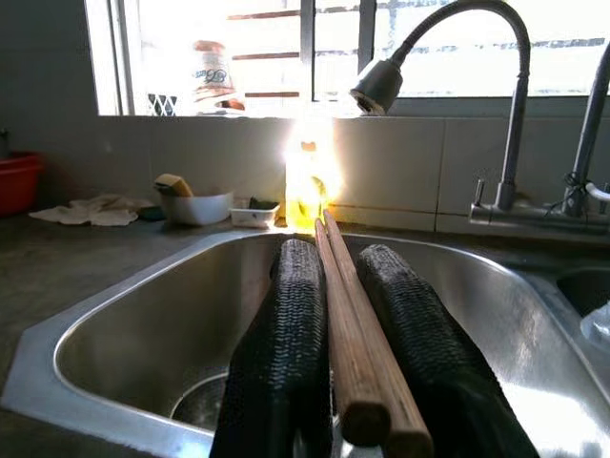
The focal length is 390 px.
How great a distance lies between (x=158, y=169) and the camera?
81.4cm

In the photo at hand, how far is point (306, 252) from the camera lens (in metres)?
0.094

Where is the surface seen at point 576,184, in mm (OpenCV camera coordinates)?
(340, -50, 483)

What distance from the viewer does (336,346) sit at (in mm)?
65

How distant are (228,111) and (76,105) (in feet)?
1.100

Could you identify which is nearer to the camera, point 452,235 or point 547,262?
point 547,262

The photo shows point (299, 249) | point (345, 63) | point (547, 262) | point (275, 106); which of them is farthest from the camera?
point (275, 106)

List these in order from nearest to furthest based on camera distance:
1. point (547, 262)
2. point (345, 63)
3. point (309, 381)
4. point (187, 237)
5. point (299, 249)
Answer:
point (309, 381), point (299, 249), point (547, 262), point (187, 237), point (345, 63)

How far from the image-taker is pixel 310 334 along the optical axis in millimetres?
65

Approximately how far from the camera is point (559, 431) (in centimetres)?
32.2

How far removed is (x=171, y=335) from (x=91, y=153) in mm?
560

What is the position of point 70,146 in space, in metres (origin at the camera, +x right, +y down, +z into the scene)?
(-0.530, -0.177, 0.868)

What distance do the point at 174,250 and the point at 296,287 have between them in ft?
1.706

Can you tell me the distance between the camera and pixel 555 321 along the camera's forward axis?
37.2 cm

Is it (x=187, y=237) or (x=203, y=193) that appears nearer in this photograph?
(x=187, y=237)

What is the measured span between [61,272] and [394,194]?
0.508m

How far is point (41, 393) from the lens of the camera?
255 millimetres

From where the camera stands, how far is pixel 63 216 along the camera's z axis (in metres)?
0.748

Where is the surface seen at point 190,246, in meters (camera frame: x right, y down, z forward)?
(-0.172, 0.033, 0.579)

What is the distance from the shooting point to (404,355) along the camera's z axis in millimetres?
63

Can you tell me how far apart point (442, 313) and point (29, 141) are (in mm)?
1085

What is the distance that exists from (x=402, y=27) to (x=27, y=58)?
2.640ft

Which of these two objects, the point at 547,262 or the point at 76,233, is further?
the point at 76,233
